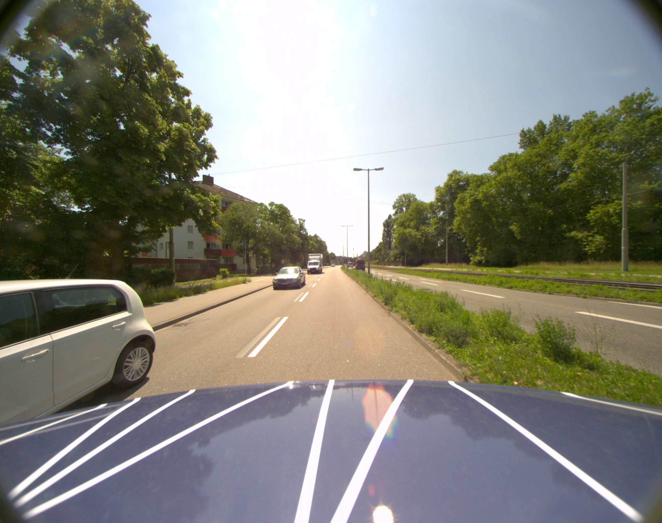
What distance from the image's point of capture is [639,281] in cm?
1460

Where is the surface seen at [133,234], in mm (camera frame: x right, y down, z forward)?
(-13153, -1962, 15366)

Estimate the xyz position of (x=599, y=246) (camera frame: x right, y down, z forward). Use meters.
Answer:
(33.12, -2.24, 28.79)

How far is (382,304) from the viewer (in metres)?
8.29

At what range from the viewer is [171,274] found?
15.8 metres

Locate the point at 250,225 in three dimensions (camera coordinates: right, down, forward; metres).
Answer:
(-10.83, -5.10, 30.71)

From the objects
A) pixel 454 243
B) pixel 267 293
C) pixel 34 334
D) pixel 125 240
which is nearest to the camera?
pixel 34 334

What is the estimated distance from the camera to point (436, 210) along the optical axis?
2673 inches

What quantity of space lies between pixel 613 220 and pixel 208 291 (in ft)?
143

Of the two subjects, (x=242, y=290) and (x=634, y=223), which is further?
(x=634, y=223)

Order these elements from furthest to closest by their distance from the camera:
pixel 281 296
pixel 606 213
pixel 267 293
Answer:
pixel 606 213 → pixel 267 293 → pixel 281 296

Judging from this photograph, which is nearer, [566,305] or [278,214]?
[566,305]

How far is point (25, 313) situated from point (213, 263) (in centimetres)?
2783

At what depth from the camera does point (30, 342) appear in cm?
225

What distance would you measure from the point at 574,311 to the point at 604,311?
0.84 m

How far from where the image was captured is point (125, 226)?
1484cm

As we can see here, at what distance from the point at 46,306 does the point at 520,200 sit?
53705mm

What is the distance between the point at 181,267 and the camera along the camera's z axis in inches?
932

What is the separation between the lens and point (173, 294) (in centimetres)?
1055

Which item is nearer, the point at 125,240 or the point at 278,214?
the point at 125,240

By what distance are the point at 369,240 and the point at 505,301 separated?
9.87 metres

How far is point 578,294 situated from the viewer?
409 inches

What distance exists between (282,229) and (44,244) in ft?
109
